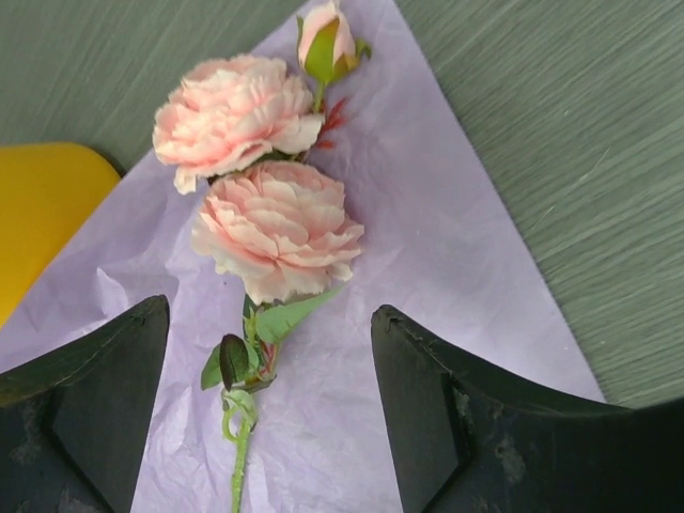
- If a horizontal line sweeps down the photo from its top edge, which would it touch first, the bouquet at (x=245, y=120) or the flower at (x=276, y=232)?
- the bouquet
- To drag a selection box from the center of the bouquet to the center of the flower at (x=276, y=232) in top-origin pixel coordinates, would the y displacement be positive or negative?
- positive
